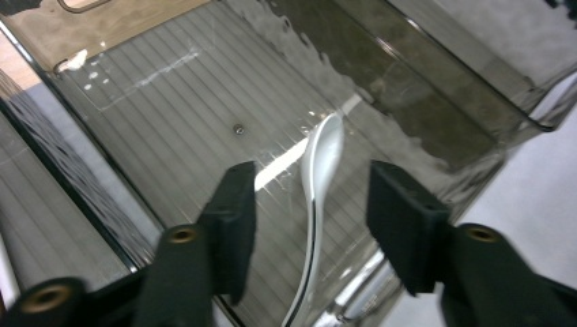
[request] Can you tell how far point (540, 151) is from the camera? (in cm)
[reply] 25.2 cm.
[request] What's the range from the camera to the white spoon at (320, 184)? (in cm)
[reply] 20.9 cm.
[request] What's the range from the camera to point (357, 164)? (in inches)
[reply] 8.7 in.
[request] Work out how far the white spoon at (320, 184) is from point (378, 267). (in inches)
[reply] 2.7 in.
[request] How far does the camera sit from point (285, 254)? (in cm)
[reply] 19.0 cm.
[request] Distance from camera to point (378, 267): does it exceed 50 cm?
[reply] No.
